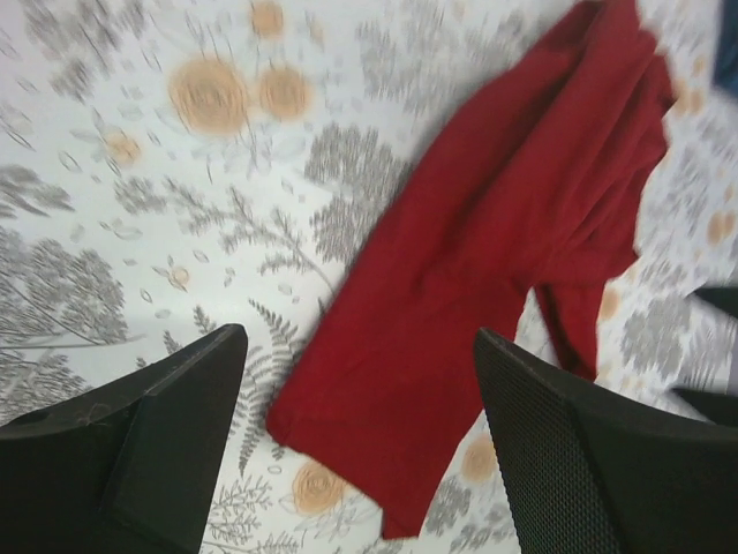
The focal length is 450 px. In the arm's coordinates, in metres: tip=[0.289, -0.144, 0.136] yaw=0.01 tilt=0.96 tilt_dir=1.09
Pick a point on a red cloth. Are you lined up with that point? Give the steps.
Red cloth: pixel (521, 199)
Going straight down, the gripper lands at: (237, 300)
Error right in the image ≈ 0.188 m
Error up in the image ≈ 0.062 m
Image right, in the arm's axes = (cos(yaw), sin(yaw)) = (cos(0.01), sin(0.01)) = (1.000, 0.010)
Image up, in the arm's axes = (-sin(yaw), cos(yaw)) = (-0.010, 1.000)
Move = error right · image right + error up · image up = 0.188 · (1.000, 0.010) + 0.062 · (-0.010, 1.000) = (0.187, 0.064) m
Target = tip + move = (0.289, -0.144) + (0.187, 0.064) = (0.476, -0.080) m
Distance to move = √(0.187² + 0.064²) = 0.198 m
Lined up (within 0.02 m)? 0.198 ≥ 0.02, so no
